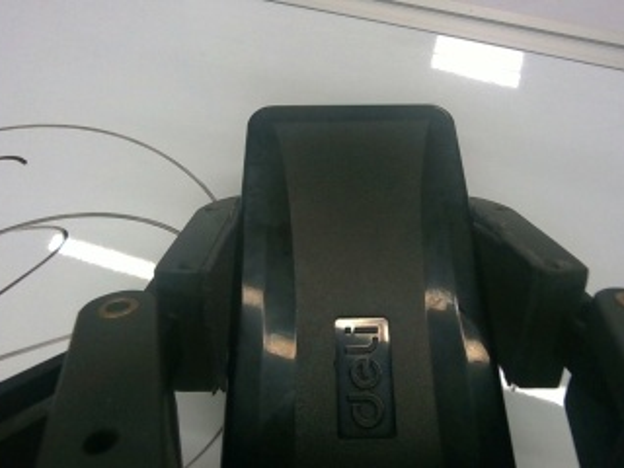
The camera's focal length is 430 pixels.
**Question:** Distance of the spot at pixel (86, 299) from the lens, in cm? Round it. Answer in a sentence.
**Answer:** The estimated depth of the spot at pixel (86, 299) from the camera is 11 cm.

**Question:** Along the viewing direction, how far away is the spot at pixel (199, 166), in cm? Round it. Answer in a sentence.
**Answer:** Along the camera's viewing axis, the spot at pixel (199, 166) is 13 cm out.

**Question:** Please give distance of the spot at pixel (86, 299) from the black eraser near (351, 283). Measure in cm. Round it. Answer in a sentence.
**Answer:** Going straight from the spot at pixel (86, 299) to the black eraser near (351, 283) covers 7 cm.

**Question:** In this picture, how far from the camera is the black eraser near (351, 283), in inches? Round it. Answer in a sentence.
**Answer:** The depth of the black eraser near (351, 283) is 3 in.

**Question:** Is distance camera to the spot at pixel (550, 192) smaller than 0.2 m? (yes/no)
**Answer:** yes

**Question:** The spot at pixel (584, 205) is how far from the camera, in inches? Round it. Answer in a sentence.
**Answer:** The spot at pixel (584, 205) lies at roughly 5 in from the camera.

